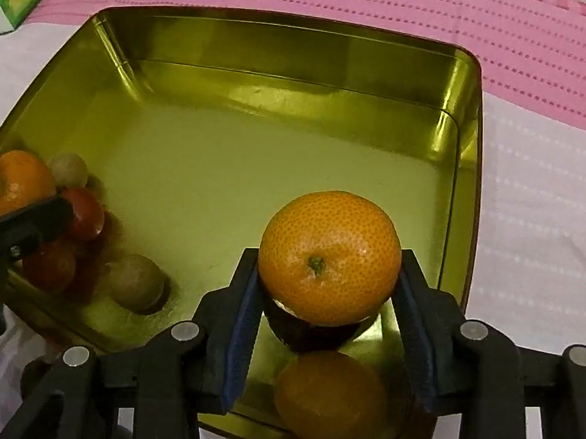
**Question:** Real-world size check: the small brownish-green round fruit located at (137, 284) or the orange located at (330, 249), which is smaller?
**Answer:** The small brownish-green round fruit.

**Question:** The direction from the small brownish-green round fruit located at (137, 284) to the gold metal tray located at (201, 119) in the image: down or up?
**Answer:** Up.

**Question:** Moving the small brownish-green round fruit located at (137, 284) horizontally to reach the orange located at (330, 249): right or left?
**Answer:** Right.

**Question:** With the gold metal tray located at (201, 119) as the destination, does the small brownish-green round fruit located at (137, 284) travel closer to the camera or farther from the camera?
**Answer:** Farther.

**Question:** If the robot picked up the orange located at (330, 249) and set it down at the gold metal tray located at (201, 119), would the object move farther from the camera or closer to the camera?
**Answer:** Farther.

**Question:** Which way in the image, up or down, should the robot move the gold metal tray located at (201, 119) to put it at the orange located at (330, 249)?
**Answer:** Down.

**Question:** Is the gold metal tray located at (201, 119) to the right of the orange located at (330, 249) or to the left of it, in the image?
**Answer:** Left.

